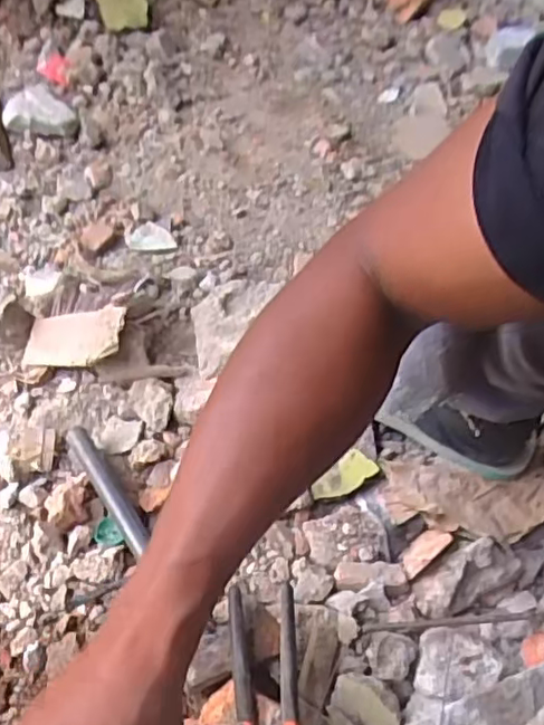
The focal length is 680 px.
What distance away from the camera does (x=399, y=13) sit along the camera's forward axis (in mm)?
1251

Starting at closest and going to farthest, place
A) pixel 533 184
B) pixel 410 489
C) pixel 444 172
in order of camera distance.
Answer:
pixel 533 184
pixel 444 172
pixel 410 489

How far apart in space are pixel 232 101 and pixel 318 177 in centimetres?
20.1

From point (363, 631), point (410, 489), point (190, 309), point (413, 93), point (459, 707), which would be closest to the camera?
point (459, 707)

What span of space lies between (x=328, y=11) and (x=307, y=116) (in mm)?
279

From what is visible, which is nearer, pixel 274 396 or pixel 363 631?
pixel 274 396

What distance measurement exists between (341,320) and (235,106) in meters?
0.80

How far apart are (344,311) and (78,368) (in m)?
0.43

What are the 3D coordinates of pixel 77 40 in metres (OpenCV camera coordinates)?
(-0.287, -0.457, 1.069)

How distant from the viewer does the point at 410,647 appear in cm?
54.6

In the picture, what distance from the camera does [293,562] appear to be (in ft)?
1.94

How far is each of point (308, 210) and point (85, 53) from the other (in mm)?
413

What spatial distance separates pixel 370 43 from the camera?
120.5cm

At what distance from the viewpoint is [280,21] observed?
1221mm

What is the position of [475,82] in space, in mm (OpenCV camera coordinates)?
(304, -412, 1143)

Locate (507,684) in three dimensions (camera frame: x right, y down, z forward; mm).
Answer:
(183, 251, 508)

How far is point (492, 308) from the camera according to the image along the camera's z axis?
309 mm

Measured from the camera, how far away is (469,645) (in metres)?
0.55

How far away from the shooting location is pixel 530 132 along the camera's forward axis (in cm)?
28.1

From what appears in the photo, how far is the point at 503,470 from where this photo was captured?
69.4 cm

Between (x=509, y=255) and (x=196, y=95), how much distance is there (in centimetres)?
87.6

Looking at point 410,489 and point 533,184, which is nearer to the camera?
point 533,184

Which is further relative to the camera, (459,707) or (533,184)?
(459,707)
